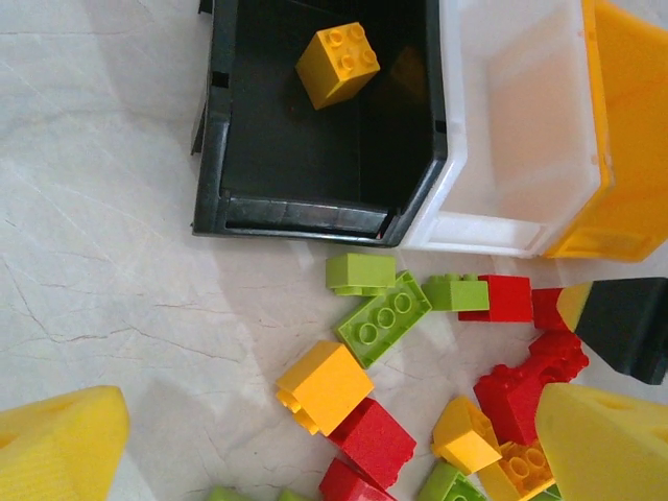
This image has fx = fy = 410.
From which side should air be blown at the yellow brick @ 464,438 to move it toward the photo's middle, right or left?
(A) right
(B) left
A
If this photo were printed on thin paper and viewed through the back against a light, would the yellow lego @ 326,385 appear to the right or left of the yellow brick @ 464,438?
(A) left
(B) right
B
